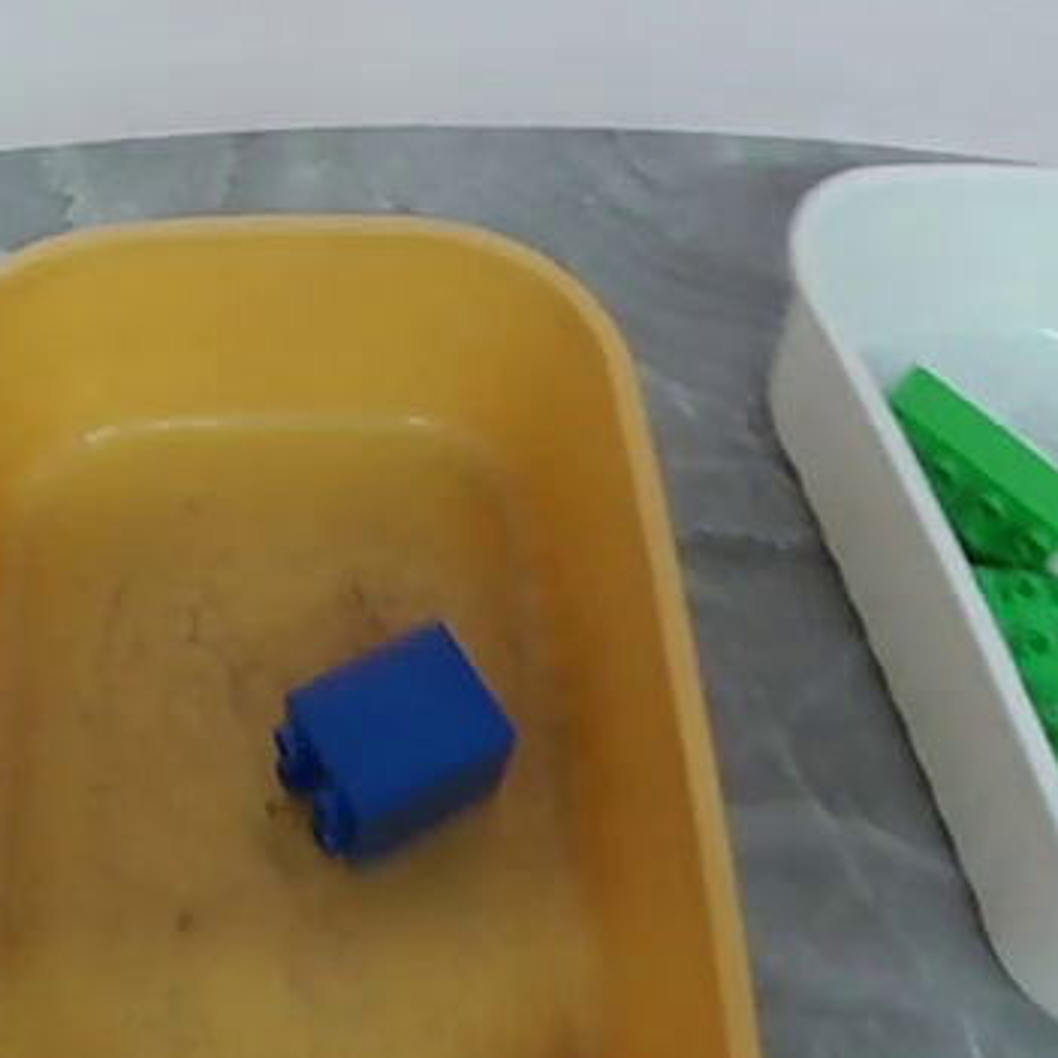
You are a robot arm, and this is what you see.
Input: how wide would u say the blue brick at (399, 736) is
Roughly is fine. Don't use digits.
Output: five centimetres
Input: What's the camera's distance to the blue brick at (399, 736)? Roughly is fine. Don't use digits.
Output: twenty-six centimetres
